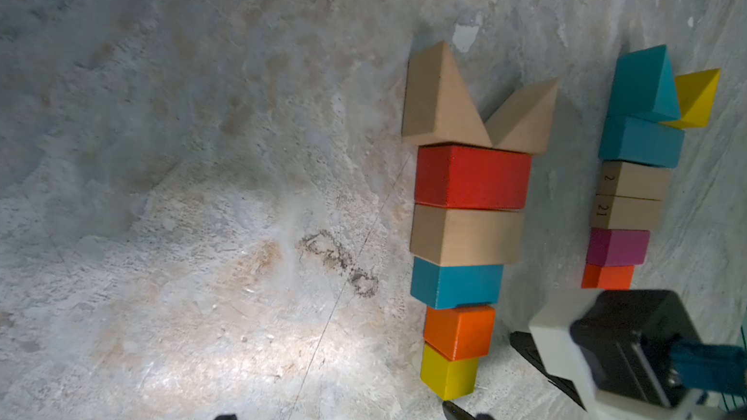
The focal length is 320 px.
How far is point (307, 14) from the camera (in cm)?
14.8
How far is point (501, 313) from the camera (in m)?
0.244
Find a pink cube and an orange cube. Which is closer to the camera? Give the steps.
Pink cube: at (615, 247), depth ≈ 26.3 cm
Orange cube: at (458, 329), depth ≈ 18.9 cm
Comparison: 18.9 < 26.3
Closer: orange cube
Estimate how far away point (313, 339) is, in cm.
18.2
